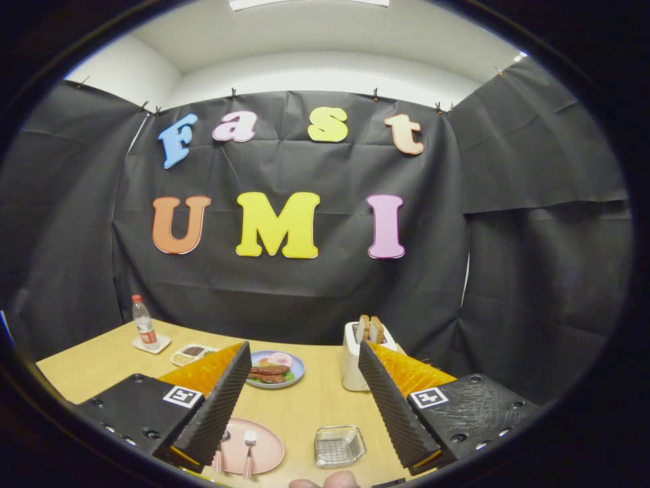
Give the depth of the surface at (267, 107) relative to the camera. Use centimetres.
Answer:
About 88.9 cm.
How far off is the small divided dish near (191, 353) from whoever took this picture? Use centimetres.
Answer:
About 50.6 cm.
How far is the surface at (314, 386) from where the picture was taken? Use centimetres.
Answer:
About 46.2 cm.
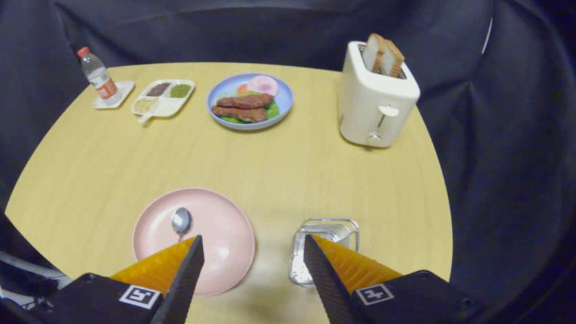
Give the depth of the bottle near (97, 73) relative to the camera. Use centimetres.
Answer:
About 37.1 cm.
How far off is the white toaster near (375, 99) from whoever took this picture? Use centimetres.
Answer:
About 34.6 cm.
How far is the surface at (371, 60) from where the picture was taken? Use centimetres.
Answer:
About 37.2 cm.
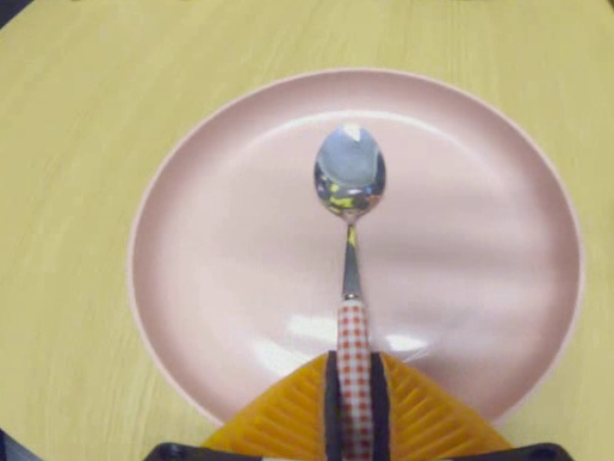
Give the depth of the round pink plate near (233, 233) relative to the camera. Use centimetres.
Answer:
About 18.1 cm.
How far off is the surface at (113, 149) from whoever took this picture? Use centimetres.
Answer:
About 22.7 cm.
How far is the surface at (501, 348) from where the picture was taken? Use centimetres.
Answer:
About 13.9 cm.
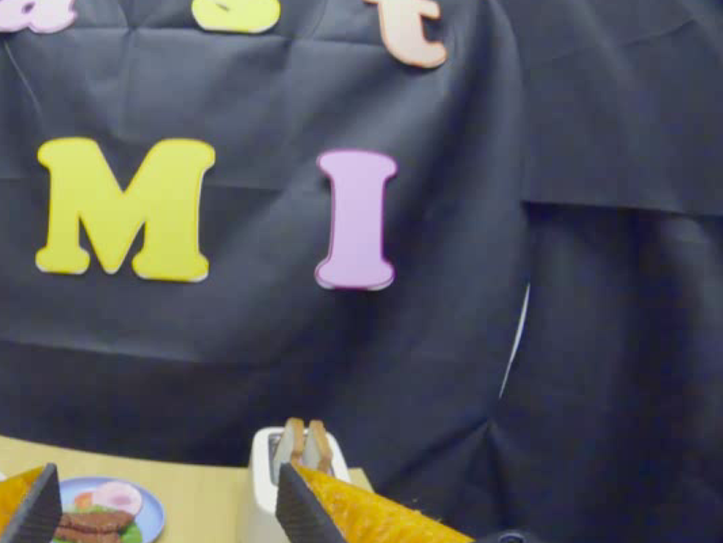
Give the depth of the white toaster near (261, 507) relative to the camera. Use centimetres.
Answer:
About 41.5 cm.
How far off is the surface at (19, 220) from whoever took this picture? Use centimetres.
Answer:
About 62.9 cm.
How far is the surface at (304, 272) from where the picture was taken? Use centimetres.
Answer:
About 80.9 cm.
